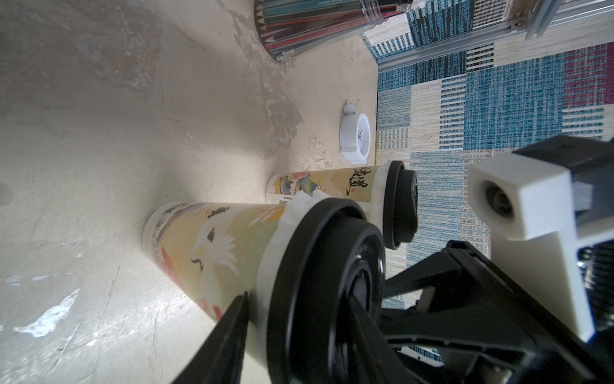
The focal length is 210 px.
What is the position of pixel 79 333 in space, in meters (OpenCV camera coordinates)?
(-0.151, 0.097, 0.149)

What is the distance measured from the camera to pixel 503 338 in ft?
0.344

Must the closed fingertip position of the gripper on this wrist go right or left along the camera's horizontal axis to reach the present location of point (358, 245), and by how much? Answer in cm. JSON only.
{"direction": "right", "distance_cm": 2.4}

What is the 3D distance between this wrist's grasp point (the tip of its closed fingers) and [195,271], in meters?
0.058

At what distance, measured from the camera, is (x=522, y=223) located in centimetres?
9.0

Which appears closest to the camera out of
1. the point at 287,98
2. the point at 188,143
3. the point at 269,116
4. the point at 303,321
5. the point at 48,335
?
the point at 303,321

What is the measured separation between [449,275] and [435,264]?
10mm

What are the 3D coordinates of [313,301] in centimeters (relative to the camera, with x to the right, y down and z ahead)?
(0.6, 3.8, 7.5)

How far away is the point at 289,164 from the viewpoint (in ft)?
1.081

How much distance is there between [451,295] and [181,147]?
239mm

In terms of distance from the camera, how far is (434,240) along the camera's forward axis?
27.08 inches

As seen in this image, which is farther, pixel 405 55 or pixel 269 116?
pixel 405 55

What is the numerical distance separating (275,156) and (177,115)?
13.5 cm

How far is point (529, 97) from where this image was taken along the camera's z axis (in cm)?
55.8

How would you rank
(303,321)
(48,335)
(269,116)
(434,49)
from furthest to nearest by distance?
(434,49) > (269,116) > (48,335) > (303,321)

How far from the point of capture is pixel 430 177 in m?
0.691

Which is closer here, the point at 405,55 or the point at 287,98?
the point at 287,98

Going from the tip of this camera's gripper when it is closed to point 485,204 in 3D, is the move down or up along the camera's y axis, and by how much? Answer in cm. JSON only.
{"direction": "up", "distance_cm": 4.2}

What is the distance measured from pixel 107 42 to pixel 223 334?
0.199 m

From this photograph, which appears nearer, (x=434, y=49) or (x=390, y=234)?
(x=390, y=234)

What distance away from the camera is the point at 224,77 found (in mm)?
231

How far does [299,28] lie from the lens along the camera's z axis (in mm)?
265

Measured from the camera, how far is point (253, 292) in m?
0.084

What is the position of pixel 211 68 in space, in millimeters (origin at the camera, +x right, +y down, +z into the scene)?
(-86, -111, 218)

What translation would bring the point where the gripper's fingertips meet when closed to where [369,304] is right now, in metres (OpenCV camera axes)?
(0.034, 0.002, 0.006)

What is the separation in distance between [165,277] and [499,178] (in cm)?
24.3

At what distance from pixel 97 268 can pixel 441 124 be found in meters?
0.823
